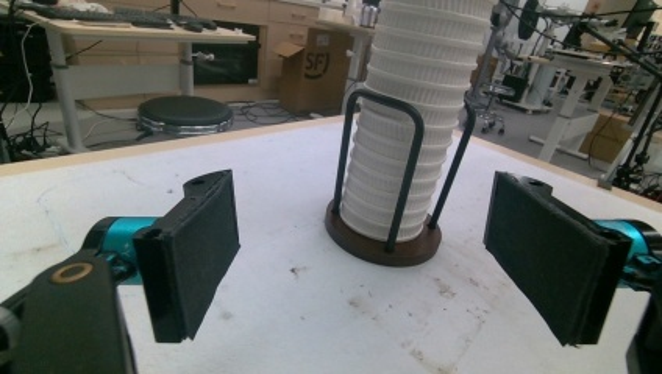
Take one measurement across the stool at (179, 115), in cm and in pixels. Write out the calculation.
Actual size ≈ 29.9 cm
Edge pixels: (138, 115), (231, 115)
Size in the image = 231 - 138 = 93 px
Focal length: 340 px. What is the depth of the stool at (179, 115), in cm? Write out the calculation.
Distance from the camera = focal length · actual size / size in the image = 340 · 29.9 / 93 = 109.3 cm
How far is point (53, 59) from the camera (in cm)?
137.7
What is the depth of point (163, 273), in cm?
6.8
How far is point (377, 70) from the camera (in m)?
0.240
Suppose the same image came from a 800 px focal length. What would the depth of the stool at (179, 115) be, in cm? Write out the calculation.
Distance from the camera = focal length · actual size / size in the image = 800 · 29.9 / 93 = 257.2 cm
